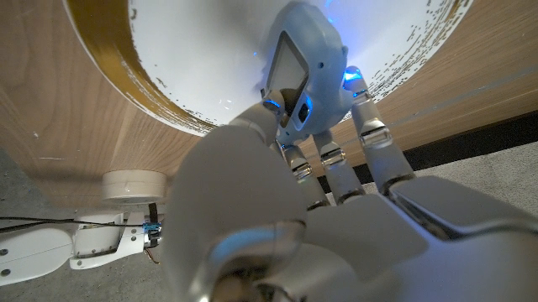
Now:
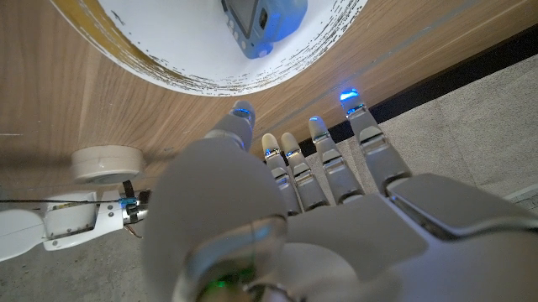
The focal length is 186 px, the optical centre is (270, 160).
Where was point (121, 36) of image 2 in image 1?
[161, 96]
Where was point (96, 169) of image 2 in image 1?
[122, 193]
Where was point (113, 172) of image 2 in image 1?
[138, 196]
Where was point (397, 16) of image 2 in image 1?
[450, 77]
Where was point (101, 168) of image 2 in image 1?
[126, 192]
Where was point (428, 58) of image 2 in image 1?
[479, 112]
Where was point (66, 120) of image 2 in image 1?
[102, 150]
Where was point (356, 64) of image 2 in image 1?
[394, 116]
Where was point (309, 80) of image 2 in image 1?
[341, 128]
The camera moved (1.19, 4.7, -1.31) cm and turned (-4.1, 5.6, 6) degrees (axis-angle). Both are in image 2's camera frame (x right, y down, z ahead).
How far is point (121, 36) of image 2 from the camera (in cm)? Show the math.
Match in image 1: (161, 96)
Lens distortion: small, but non-square pixels can throw off triangulation
Depth ≈ 17.1 cm
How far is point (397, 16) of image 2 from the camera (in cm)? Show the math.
Match in image 1: (450, 77)
Lens distortion: small, but non-square pixels can throw off triangulation
Depth ≈ 24.1 cm
